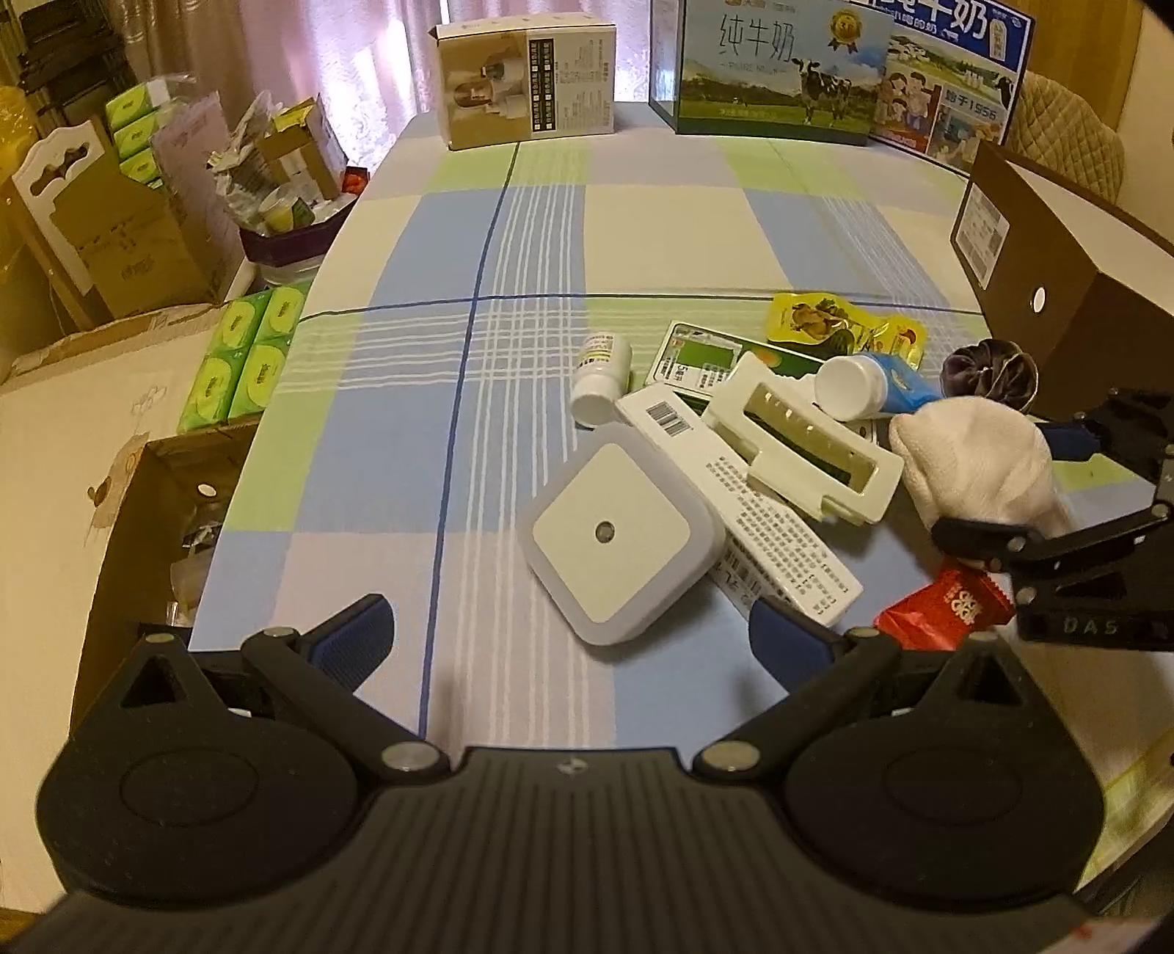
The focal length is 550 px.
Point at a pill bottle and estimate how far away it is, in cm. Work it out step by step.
Position in the image: (602, 374)
Edges: (572, 377), (628, 384)
Span in the image = sqrt((628 - 572)^2 + (384 - 377)^2) = 56 px
True span: about 2.7 cm
Distance = focal length * true span / span in the image = 550 * 2.7 / 56 = 26.5 cm
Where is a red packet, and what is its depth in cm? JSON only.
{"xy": [946, 609], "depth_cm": 18.2}
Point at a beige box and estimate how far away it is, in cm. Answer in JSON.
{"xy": [529, 80], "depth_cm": 45.6}
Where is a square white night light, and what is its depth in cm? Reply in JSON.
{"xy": [616, 539], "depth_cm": 18.9}
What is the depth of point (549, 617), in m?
0.213
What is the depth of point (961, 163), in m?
0.520
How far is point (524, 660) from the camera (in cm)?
20.2
